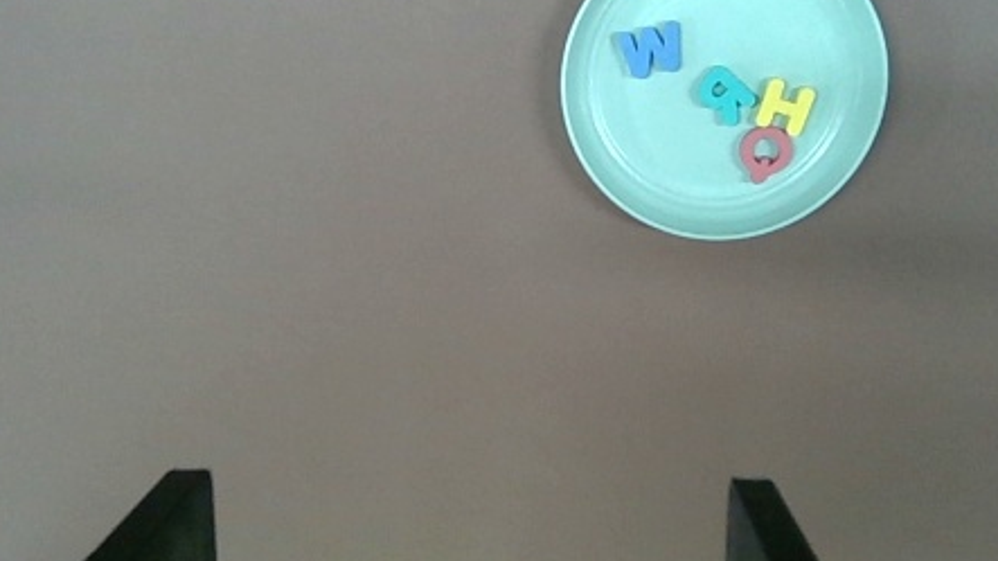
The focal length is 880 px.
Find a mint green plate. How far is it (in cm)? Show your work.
Position in the image: (762, 1)
Opposite edges: (562, 79), (886, 79)
Apparent size = 886 - 562 = 324 px
True size ≈ 19.9 cm
Distance = focal length * true size / apparent size = 880 * 19.9 / 324 = 54.0 cm
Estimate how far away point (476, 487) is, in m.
0.662
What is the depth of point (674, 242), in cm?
59.7
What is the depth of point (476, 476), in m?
0.659
